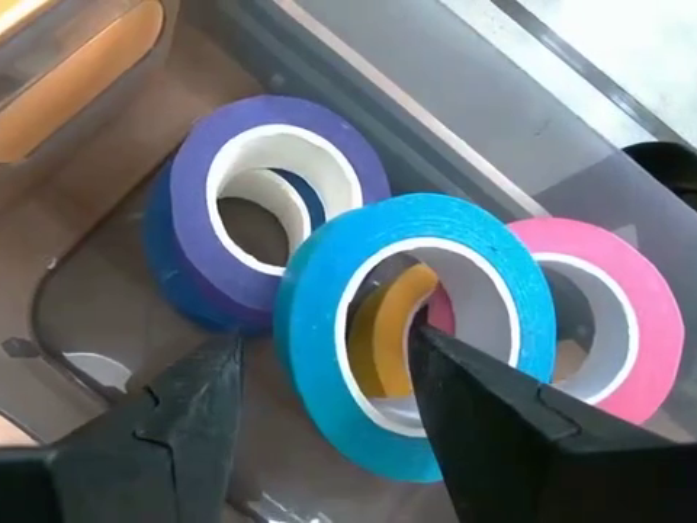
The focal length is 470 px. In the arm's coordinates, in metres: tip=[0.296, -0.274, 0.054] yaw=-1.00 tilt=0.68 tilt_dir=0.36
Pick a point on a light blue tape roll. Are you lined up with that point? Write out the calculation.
Light blue tape roll: at (318, 329)
Where the gripper would land if lowered vertically: (336, 340)
Offset right in the picture ≈ -0.007 m
Offset up in the picture ≈ 0.001 m
Picture right, in the arm's axes = (cos(yaw), sin(yaw)) = (cos(-1.00), sin(-1.00)) = (0.540, -0.841)
Picture up, in the arm's axes = (-sin(yaw), cos(yaw)) = (0.841, 0.540)
Move = offset right × picture right + offset up × picture up = -0.007 × (0.540, -0.841) + 0.001 × (0.841, 0.540) = (-0.003, 0.006) m
Goal = tip + move = (0.296, -0.274) + (-0.003, 0.006) = (0.293, -0.268) m
Length of the move = √((-0.003)² + 0.006²) = 0.007 m
Lined up (within 0.02 m)? 0.007 < 0.02, so yes
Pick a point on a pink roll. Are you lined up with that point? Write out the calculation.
Pink roll: at (600, 320)
Where the gripper would land if lowered vertically: (336, 340)
Offset right in the picture ≈ 0.079 m
Offset up in the picture ≈ 0.007 m
Picture right, in the arm's axes = (cos(yaw), sin(yaw)) = (cos(-1.00), sin(-1.00)) = (0.540, -0.841)
Picture up, in the arm's axes = (-sin(yaw), cos(yaw)) = (0.841, 0.540)
Move = offset right × picture right + offset up × picture up = 0.079 × (0.540, -0.841) + 0.007 × (0.841, 0.540) = (0.049, -0.063) m
Goal = tip + move = (0.296, -0.274) + (0.049, -0.063) = (0.345, -0.337) m
Length of the move = √(0.049² + (-0.063)²) = 0.080 m
Lined up (within 0.02 m)? 0.080 ≥ 0.02, so no
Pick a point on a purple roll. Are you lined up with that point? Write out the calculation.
Purple roll: at (260, 198)
Where the gripper would land if lowered vertically: (336, 340)
Offset right in the picture ≈ -0.014 m
Offset up in the picture ≈ 0.056 m
Picture right, in the arm's axes = (cos(yaw), sin(yaw)) = (cos(-1.00), sin(-1.00)) = (0.540, -0.841)
Picture up, in the arm's axes = (-sin(yaw), cos(yaw)) = (0.841, 0.540)
Move = offset right × picture right + offset up × picture up = -0.014 × (0.540, -0.841) + 0.056 × (0.841, 0.540) = (0.040, 0.042) m
Goal = tip + move = (0.296, -0.274) + (0.040, 0.042) = (0.336, -0.232) m
Length of the move = √(0.040² + 0.042²) = 0.058 m
Lined up (within 0.02 m)? 0.058 ≥ 0.02, so no
